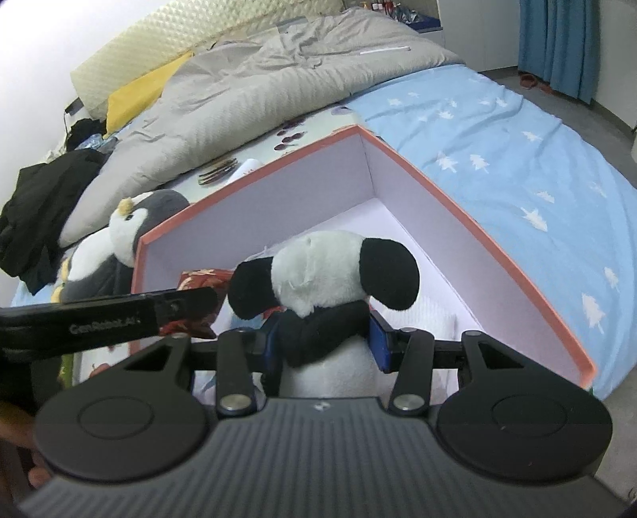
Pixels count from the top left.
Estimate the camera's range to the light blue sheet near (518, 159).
It's 0.380 meters away.
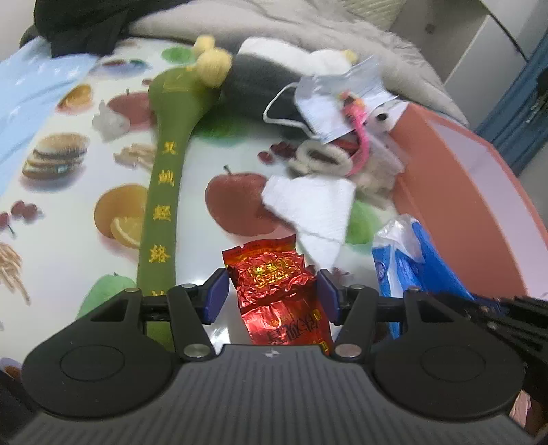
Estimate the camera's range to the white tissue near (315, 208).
It's 0.271 meters away.
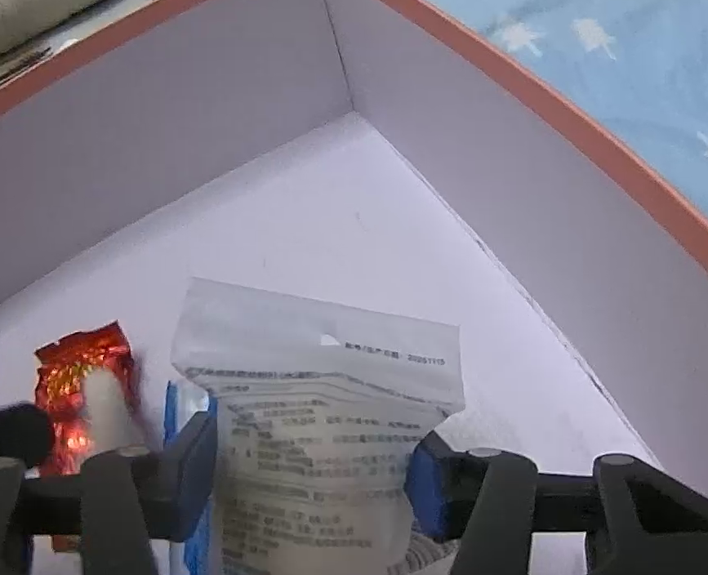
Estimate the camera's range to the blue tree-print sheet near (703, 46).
It's 0.348 meters away.
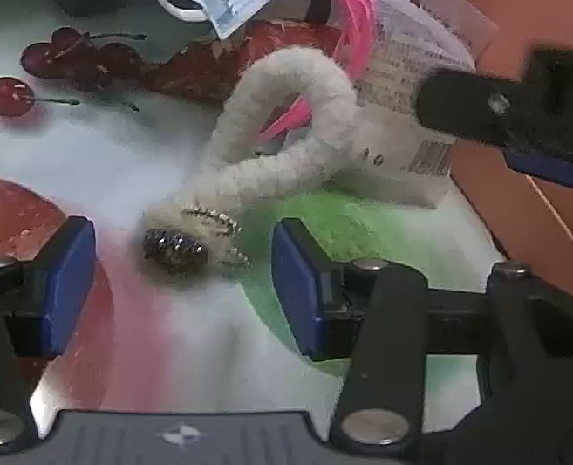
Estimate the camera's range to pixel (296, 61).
It's 0.189 meters away.
